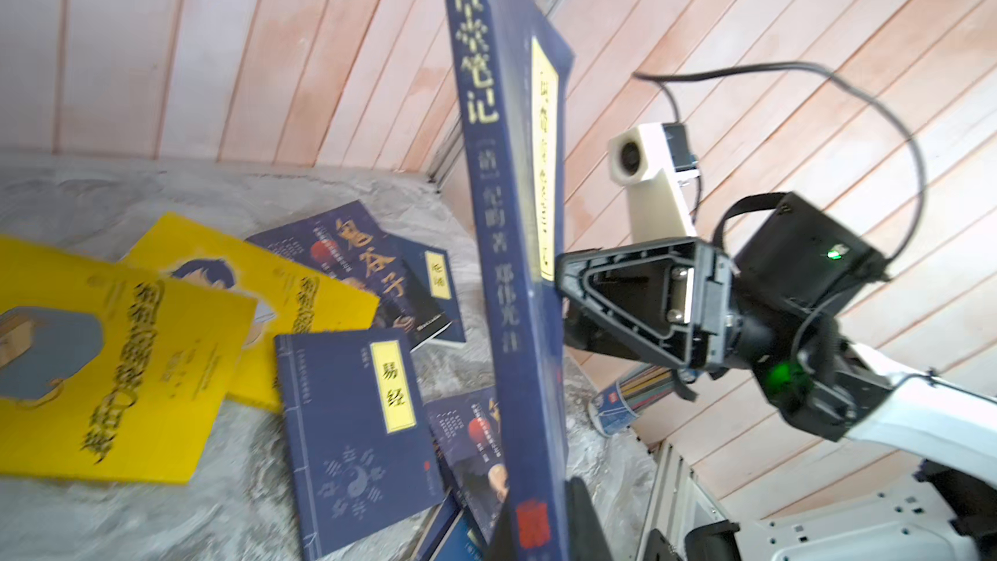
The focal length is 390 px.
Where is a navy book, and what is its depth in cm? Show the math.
Location: (357, 427)
Edges: (289, 449), (428, 430)
Span in pixels = √((428 - 289)² + (449 - 430)²) = 140 px
Physical span ≈ 12.7 cm
Distance = focal length · physical span / span in pixels = 390 · 12.7 / 140 = 35.4 cm
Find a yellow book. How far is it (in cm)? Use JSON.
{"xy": [121, 345], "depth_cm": 28.7}
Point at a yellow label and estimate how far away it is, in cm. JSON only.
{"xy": [400, 417], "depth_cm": 40.8}
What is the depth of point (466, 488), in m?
0.401
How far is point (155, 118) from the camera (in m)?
0.421
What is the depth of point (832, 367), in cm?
25.8
